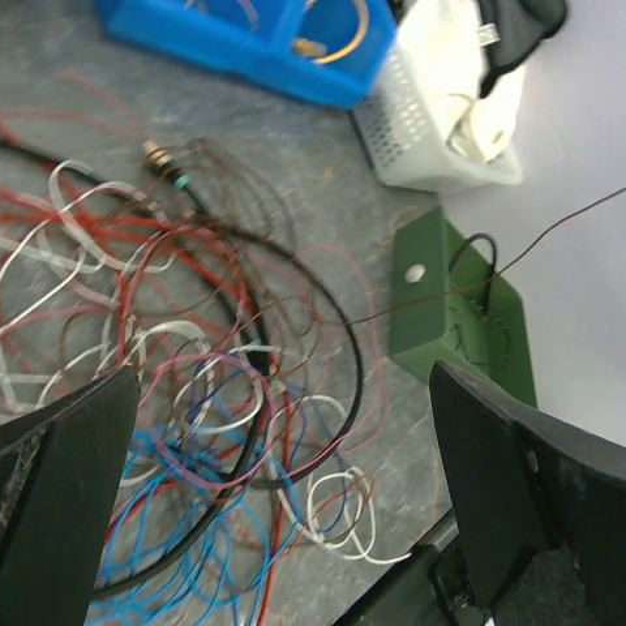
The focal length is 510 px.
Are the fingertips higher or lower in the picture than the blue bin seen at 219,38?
lower
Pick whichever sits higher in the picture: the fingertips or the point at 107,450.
the fingertips
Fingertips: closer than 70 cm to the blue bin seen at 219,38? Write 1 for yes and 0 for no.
1
